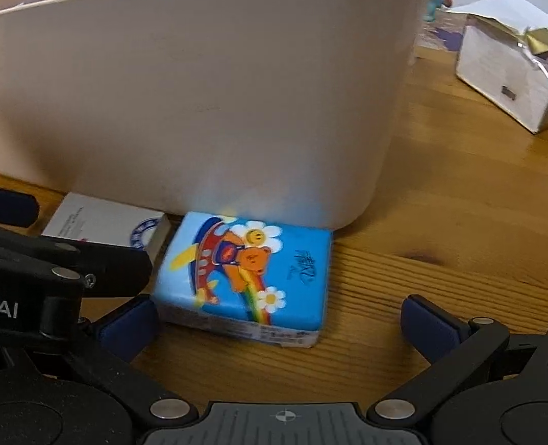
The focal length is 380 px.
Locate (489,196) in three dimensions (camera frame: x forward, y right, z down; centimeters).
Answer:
(20.3, 13.0, -1.5)

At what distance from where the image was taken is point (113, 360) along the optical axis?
7.3 centimetres

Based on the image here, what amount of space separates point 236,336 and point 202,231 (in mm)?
46

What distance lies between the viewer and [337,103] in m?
0.111

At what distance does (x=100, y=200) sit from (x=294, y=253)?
10.2cm

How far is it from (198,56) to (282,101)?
0.029 metres

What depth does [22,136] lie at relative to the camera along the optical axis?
0.509ft

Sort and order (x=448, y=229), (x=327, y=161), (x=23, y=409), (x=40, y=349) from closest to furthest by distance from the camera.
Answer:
(x=23, y=409), (x=40, y=349), (x=327, y=161), (x=448, y=229)

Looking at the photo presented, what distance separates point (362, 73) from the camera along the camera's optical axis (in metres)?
0.104

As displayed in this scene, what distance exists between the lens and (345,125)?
120 millimetres

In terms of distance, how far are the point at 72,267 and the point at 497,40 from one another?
32.4cm

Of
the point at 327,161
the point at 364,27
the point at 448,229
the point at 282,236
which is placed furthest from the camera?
the point at 448,229

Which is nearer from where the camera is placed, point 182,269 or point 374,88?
point 374,88

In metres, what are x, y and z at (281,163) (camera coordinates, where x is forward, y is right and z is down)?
(0.135, 0.003, -0.021)

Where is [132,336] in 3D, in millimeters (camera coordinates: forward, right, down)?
(111, -45, 36)

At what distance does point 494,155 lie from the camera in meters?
0.230

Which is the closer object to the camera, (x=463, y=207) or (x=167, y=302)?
(x=167, y=302)

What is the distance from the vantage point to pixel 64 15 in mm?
95

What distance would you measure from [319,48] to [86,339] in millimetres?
96

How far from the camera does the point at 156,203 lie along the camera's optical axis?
171mm

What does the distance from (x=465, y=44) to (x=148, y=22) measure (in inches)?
11.41

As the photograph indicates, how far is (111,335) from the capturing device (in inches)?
3.79

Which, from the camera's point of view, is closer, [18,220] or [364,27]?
[364,27]
